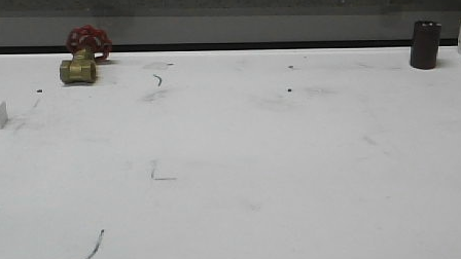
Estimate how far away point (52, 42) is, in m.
0.667
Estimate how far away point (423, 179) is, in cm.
40.0
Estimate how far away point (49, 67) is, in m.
0.621
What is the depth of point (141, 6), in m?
0.629
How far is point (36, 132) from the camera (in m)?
0.475
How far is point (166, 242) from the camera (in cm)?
33.8
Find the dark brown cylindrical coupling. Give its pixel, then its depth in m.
(426, 35), 0.575 m
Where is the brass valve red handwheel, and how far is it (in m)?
(89, 45), 0.600 m
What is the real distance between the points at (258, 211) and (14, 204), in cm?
18.1
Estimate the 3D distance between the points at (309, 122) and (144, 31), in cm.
28.3
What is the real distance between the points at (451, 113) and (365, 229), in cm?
20.4
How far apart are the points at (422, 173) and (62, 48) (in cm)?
48.3
